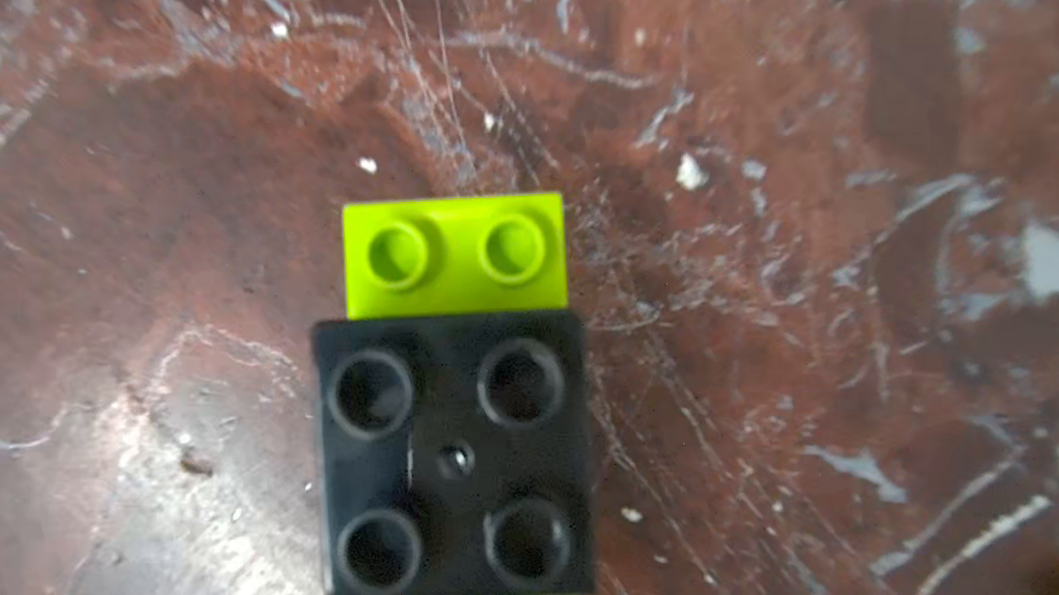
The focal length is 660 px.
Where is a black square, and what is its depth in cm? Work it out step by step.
Pixel: (455, 400)
Endpoints: (322, 465), (588, 451)
Span in pixels = sqrt((588 - 322)^2 + (465 - 451)^2) = 266 px
Real span ≈ 3.0 cm
Depth = focal length * real span / span in pixels = 660 * 3.0 / 266 = 7.4 cm
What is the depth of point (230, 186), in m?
0.132
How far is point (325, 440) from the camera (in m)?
0.074
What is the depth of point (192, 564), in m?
0.133
